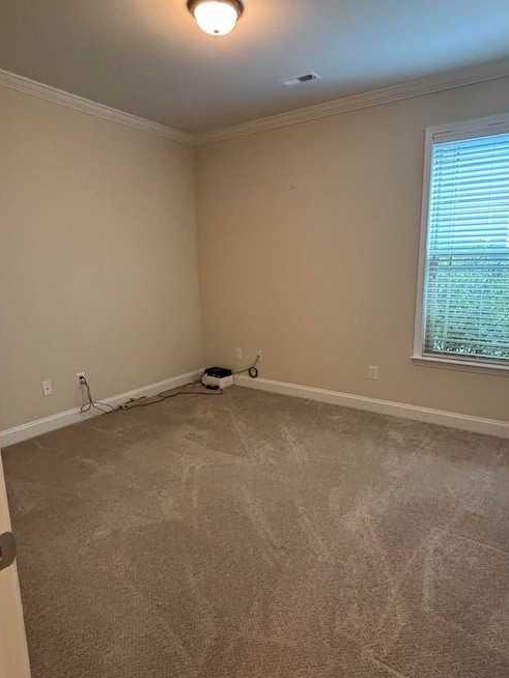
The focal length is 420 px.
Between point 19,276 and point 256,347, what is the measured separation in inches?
88.0

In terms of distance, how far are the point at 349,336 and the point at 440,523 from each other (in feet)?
6.24

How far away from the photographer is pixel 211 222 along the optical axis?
451cm

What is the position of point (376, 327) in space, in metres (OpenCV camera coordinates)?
(1.07, -0.10, 3.59)

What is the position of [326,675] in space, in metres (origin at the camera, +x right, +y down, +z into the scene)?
(0.24, 1.12, 1.37)

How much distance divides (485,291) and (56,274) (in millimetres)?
3349

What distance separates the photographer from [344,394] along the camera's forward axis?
3.87 metres

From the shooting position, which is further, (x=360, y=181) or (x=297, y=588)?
(x=360, y=181)

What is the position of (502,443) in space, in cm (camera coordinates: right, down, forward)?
(183, 77, 300)

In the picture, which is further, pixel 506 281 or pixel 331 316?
pixel 331 316

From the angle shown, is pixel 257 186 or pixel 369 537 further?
pixel 257 186

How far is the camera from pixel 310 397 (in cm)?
408

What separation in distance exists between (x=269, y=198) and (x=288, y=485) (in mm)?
2705

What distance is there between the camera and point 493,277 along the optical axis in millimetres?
3009

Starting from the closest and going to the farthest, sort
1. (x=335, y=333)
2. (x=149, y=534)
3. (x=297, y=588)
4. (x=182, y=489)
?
(x=297, y=588) < (x=149, y=534) < (x=182, y=489) < (x=335, y=333)

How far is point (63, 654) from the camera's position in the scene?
4.94 feet

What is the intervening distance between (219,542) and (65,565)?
27.8 inches

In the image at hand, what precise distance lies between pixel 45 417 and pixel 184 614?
2351mm

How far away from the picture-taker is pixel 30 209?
3236mm

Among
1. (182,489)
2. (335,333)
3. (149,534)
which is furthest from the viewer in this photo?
(335,333)

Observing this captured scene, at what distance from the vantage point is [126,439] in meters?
3.30

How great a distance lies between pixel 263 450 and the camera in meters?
3.04

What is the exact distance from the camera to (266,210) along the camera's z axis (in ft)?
13.4
